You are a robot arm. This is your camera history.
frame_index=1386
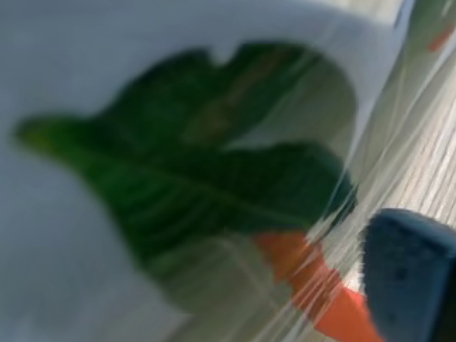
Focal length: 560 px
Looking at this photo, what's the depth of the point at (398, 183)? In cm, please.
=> approximately 23.0 cm
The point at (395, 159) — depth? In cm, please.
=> approximately 23.5 cm
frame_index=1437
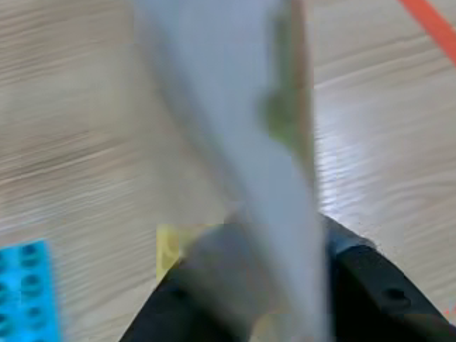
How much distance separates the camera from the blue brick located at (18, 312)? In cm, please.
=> approximately 22.7 cm
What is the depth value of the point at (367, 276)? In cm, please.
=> approximately 9.4 cm
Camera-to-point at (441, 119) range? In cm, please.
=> approximately 35.0 cm
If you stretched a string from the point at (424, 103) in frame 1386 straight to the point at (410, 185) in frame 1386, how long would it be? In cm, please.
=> approximately 4.0 cm
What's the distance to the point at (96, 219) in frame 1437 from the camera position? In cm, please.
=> approximately 30.4 cm
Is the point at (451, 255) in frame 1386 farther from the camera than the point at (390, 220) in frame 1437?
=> no
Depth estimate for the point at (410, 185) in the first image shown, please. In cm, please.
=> approximately 22.9 cm
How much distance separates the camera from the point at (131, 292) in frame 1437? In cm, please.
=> approximately 27.9 cm
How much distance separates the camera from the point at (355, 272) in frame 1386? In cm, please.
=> approximately 21.9 cm
